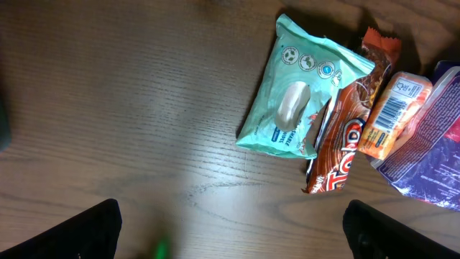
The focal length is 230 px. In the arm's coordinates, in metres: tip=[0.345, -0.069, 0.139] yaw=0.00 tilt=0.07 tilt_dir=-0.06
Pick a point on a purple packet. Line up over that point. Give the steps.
Purple packet: pixel (419, 168)
Where the gripper would land: (220, 97)
Error right in the picture ≈ 0.177 m
Error up in the picture ≈ -0.050 m
Picture right, in the arm's axes = (cos(yaw), sin(yaw)) = (cos(0.00), sin(0.00)) = (1.000, 0.000)
Picture up, in the arm's axes = (-sin(yaw), cos(yaw)) = (0.000, 1.000)
Move = error right × picture right + error up × picture up = 0.177 × (1.000, 0.000) + (-0.050) × (0.000, 1.000) = (0.177, -0.050) m
New position = tip + move = (0.345, -0.069) + (0.177, -0.050) = (0.522, -0.119) m
Length of the move = √(0.177² + (-0.050)²) = 0.184 m
Lined up before the move (within 0.02 m)? 0.184 ≥ 0.02, so no
